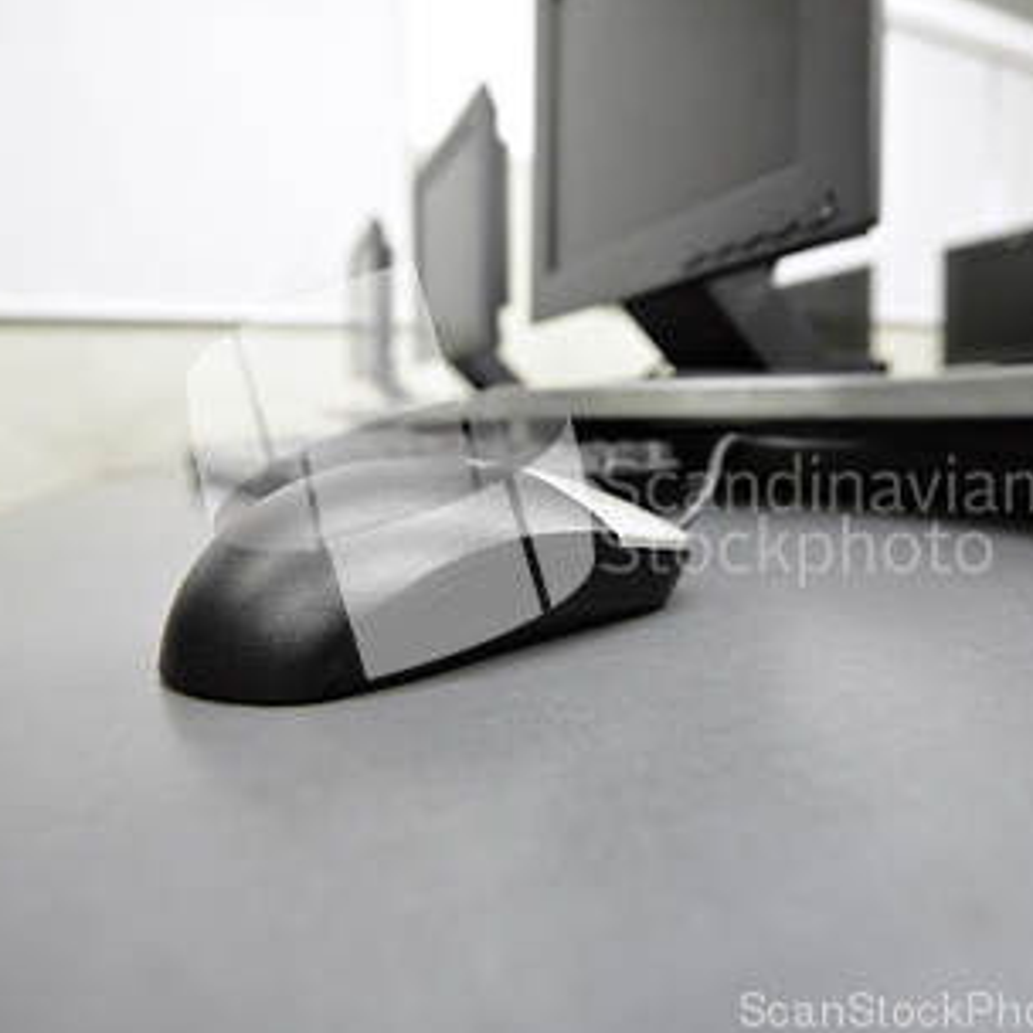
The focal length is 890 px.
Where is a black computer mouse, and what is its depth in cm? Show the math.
Location: (406, 575)
Endpoints: (168, 623), (677, 528)
Apparent size = √((677 − 168)² + (623 − 528)²) = 518 px
Actual size ≈ 10.5 cm
Depth = focal length × actual size / apparent size = 890 × 10.5 / 518 = 18.0 cm
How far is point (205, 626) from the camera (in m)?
0.175
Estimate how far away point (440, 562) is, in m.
0.178
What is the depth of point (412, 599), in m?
0.176
